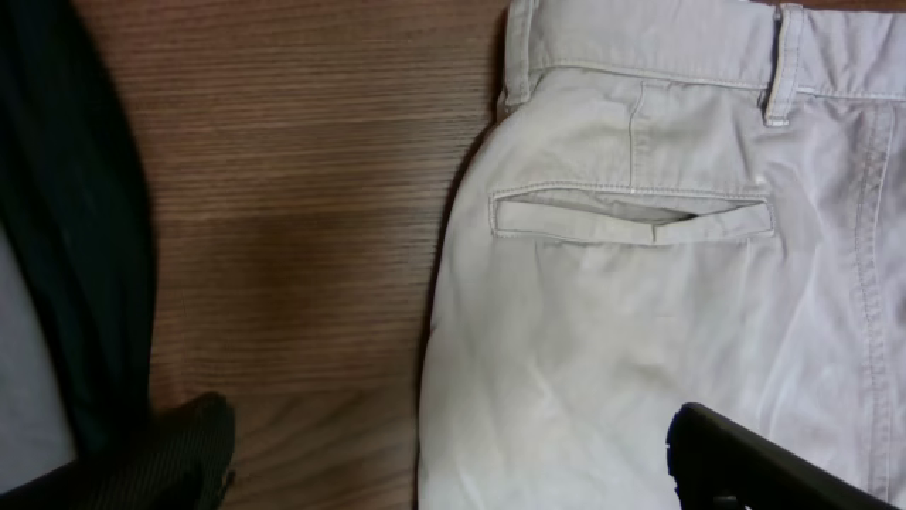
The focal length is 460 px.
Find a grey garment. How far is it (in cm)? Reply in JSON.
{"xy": [36, 438], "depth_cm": 18.4}
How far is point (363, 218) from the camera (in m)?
0.228
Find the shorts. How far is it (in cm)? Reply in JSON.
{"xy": [671, 274], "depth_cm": 22.9}
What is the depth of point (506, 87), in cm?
22.4
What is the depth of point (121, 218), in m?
0.197
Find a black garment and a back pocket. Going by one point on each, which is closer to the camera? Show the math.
Black garment: pixel (74, 191), depth ≈ 18.9 cm
Back pocket: pixel (583, 214), depth ≈ 21.9 cm
Compare the depths: 18.9 < 21.9
Closer: black garment
